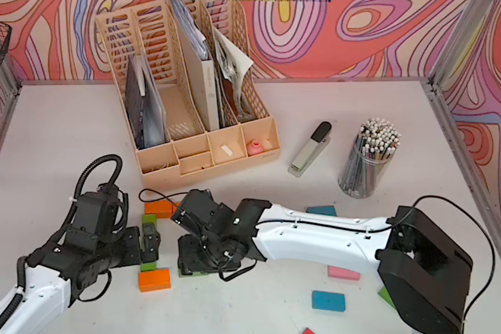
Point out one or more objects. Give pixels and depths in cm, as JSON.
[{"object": "orange block", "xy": [156, 280], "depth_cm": 87.8}, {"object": "teal block", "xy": [334, 302], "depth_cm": 85.1}, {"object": "beige plastic file organizer", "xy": [195, 102], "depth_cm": 105.8}]
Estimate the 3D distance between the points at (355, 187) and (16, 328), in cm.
73.3
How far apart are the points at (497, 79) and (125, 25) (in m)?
0.866
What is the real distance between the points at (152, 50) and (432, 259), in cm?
77.1
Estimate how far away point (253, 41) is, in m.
1.181
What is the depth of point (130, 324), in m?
0.843
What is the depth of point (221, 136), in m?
1.011
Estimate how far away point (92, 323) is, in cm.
83.4
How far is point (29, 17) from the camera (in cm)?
110.2
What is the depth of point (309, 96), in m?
1.213
